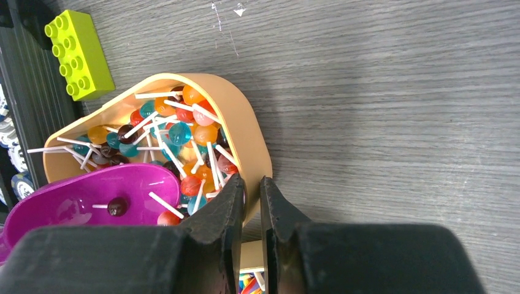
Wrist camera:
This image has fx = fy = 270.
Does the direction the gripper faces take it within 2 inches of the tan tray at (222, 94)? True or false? true
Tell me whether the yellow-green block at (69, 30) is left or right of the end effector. left
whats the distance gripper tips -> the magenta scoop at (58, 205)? 5.8 inches
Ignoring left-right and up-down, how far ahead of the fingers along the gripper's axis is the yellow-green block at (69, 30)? 4.8 inches
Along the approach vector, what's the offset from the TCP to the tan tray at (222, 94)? 1.2 inches
